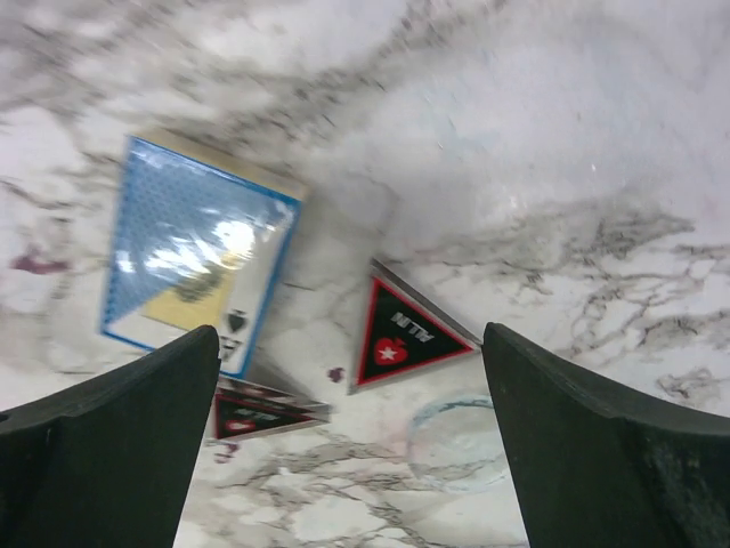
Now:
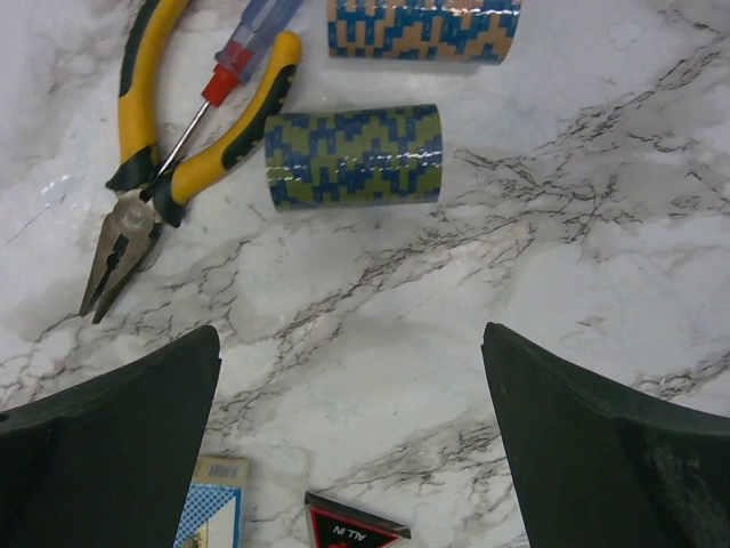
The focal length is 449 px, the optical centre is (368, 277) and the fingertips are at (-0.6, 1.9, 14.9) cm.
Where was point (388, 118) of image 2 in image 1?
out of view
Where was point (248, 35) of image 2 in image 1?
out of view
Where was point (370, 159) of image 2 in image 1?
out of view
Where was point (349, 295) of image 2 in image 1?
out of view
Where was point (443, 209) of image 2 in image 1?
out of view
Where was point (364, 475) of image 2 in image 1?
[456, 253]
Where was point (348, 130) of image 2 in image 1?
out of view
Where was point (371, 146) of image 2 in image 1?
out of view
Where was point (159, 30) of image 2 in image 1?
out of view
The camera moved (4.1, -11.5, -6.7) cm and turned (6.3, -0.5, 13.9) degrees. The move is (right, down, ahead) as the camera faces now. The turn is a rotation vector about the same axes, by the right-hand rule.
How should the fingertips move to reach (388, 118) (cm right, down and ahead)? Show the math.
In image 1: out of view, so can't triangulate
Depth ≈ 16.7 cm
Right of the camera = (x - centre x) * depth / focal length = (388 - 368) * 16.7 / 449 = 0.7 cm
Down from the camera = (y - centre y) * depth / focal length = (118 - 277) * 16.7 / 449 = -5.9 cm
From the fingertips = (right, down, depth) - fingertips = (0.7, -5.9, 16.7) - (-0.6, 1.9, 14.9) = (1.3, -7.8, 1.8) cm
Between the fingers? no
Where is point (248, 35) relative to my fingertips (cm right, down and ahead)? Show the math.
In image 1: out of view, so can't triangulate
Depth ≈ 17.4 cm
Right of the camera = (x - centre x) * depth / focal length = (248 - 368) * 17.4 / 449 = -4.7 cm
Down from the camera = (y - centre y) * depth / focal length = (35 - 277) * 17.4 / 449 = -9.4 cm
From the fingertips = (right, down, depth) - fingertips = (-4.7, -9.4, 17.4) - (-0.6, 1.9, 14.9) = (-4.1, -11.3, 2.5) cm
Between the fingers? no
